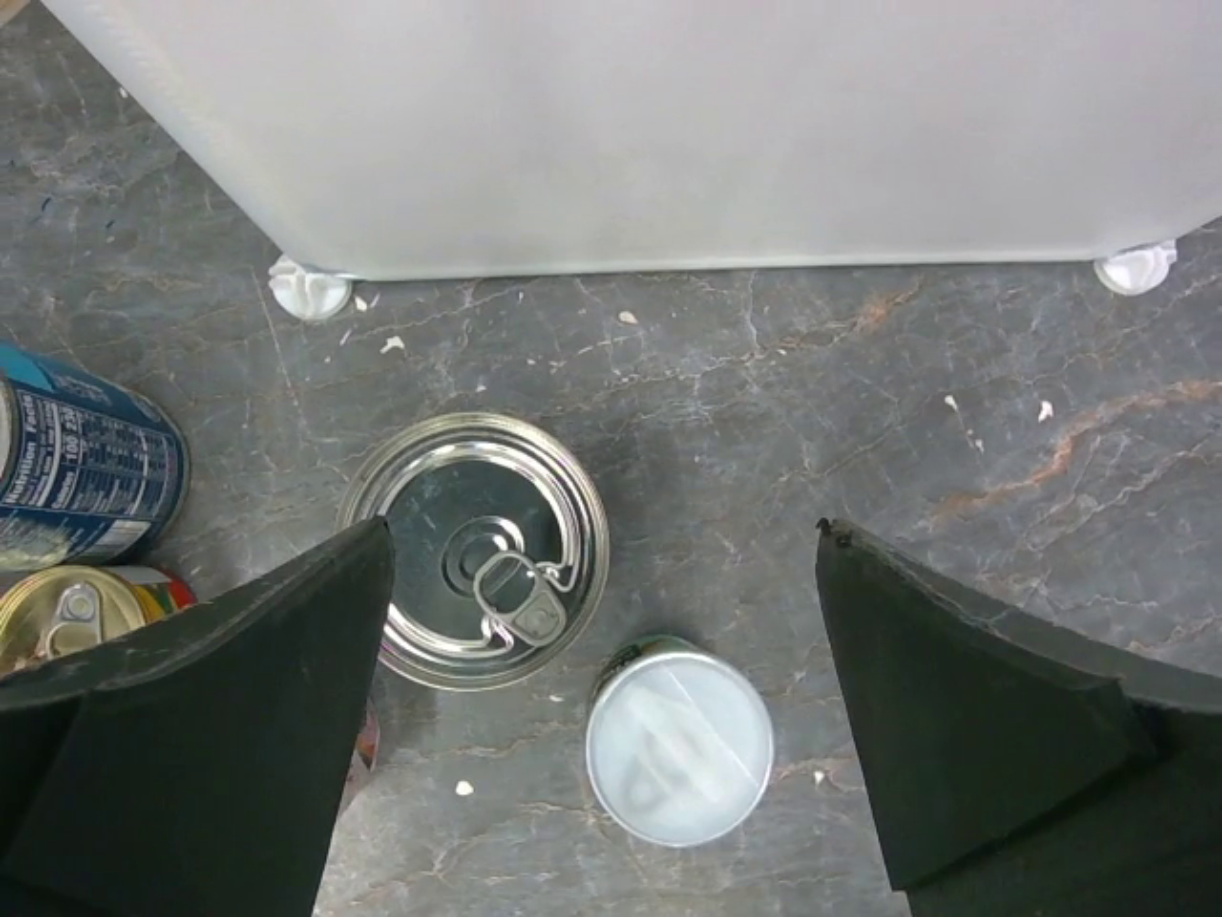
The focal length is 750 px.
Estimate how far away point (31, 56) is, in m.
0.360
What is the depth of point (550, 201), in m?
0.281
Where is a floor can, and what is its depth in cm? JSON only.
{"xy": [96, 469], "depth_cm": 27.1}
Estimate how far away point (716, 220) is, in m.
0.305
